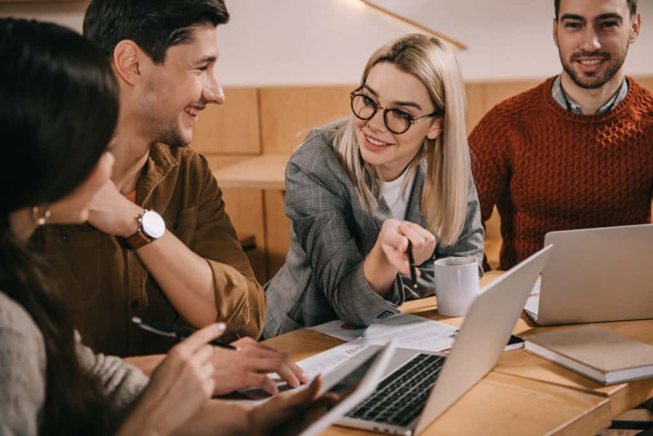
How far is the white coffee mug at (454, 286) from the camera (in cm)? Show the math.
Endpoints: (457, 256), (457, 317)
Real size ≈ 12.3 cm
Size in pixels = 317 − 256 = 61 px
Focal length ≈ 720 px
Depth = focal length × real size / size in pixels = 720 × 12.3 / 61 = 145.2 cm
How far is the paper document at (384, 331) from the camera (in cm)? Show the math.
Endpoints: (309, 328), (453, 343)
Real size ≈ 28.0 cm
Size in pixels = √((453 − 309)² + (343 − 328)²) = 145 px
Depth = focal length × real size / size in pixels = 720 × 28.0 / 145 = 139.0 cm
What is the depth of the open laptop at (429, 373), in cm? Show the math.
Endpoints: (350, 426), (552, 246)
Real size ≈ 39.1 cm
Size in pixels = √((552 − 350)² + (426 − 246)²) = 271 px
Depth = focal length × real size / size in pixels = 720 × 39.1 / 271 = 103.9 cm
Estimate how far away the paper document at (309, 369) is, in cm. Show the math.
Endpoints: (242, 394), (371, 344)
Real size ≈ 24.0 cm
Size in pixels = √((371 − 242)² + (394 − 344)²) = 138 px
Depth = focal length × real size / size in pixels = 720 × 24.0 / 138 = 125.2 cm
